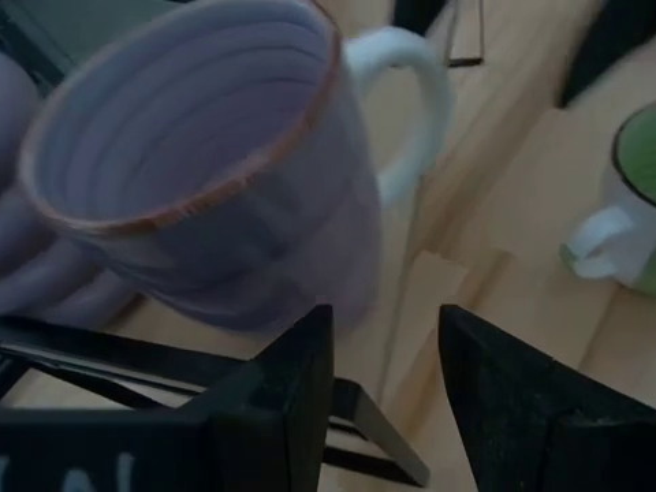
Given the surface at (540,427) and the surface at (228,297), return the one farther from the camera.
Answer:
The surface at (228,297)
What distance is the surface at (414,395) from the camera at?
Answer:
29 centimeters
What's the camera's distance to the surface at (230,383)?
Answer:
7 centimeters
